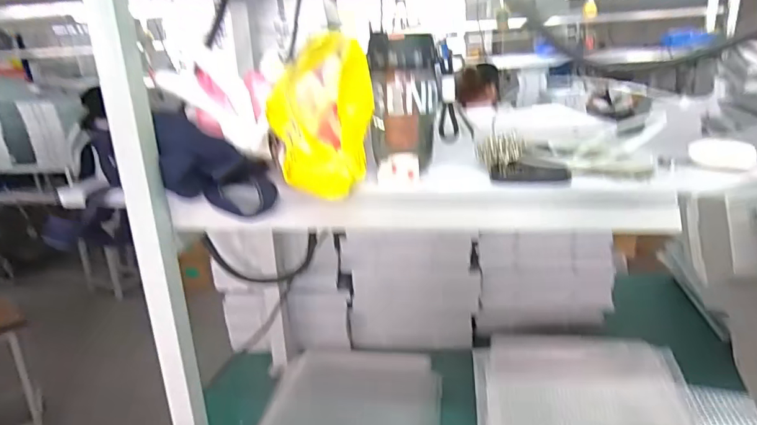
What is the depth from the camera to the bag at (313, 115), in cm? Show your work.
Edge pixels: (332, 30), (311, 195)
Physical size across the view ≈ 16.9 cm
Size in pixels = sqrt((332 - 311)^2 + (195 - 30)^2) = 166 px
Focal length ≈ 470 px
Distance from the camera = focal length * physical size / size in pixels = 470 * 16.9 / 166 = 47.8 cm
